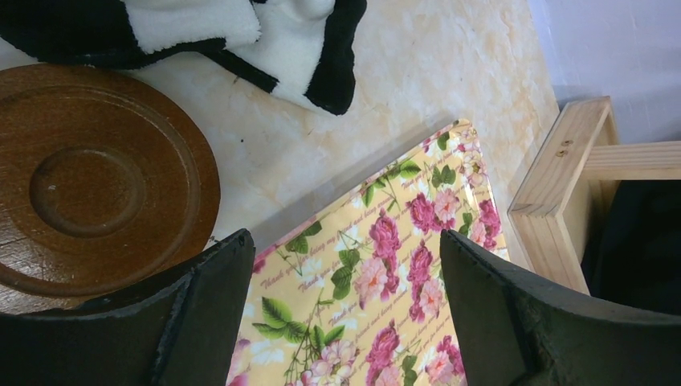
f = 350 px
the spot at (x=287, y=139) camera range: 221 mm.
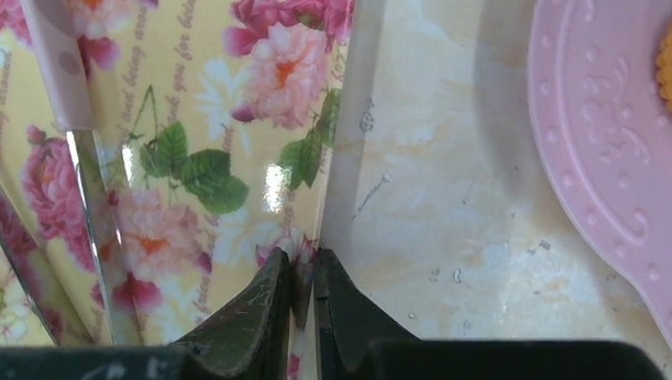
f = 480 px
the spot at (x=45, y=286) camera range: 153 mm.
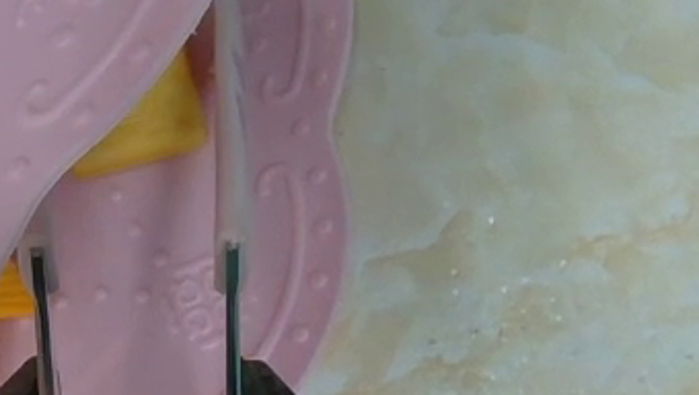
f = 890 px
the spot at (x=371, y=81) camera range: 233 mm.
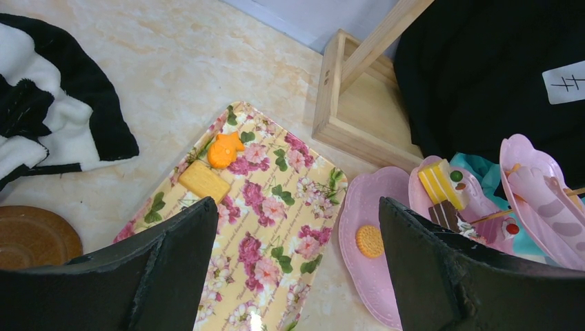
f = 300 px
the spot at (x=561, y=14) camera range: 377 mm.
